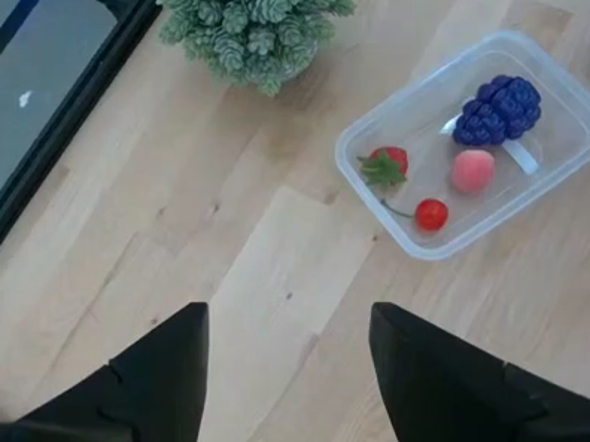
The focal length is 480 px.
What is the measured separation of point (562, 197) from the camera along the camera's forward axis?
40.0 centimetres

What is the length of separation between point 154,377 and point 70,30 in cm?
178.0

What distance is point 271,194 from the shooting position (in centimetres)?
42.4

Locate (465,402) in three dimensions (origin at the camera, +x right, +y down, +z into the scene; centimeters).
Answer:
(2.4, 2.6, 6.9)

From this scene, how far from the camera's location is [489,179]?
39.0cm

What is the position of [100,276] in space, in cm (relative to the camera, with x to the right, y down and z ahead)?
(-17.5, 5.0, 41.7)

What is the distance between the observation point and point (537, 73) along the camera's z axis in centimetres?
38.5

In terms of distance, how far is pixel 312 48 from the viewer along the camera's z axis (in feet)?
1.262

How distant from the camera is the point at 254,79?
1.248 feet

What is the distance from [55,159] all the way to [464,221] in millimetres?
376

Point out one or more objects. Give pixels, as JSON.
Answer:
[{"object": "tupperware", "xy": [574, 151]}]

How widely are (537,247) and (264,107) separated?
10.07 inches

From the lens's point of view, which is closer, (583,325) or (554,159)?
(583,325)

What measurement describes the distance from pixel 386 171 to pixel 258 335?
0.167 m

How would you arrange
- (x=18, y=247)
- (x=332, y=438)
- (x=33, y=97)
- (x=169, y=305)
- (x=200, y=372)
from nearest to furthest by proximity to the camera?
(x=200, y=372) → (x=332, y=438) → (x=169, y=305) → (x=18, y=247) → (x=33, y=97)

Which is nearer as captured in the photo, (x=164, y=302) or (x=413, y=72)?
(x=164, y=302)

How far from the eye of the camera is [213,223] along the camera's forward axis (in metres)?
0.421

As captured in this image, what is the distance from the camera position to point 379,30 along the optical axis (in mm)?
459
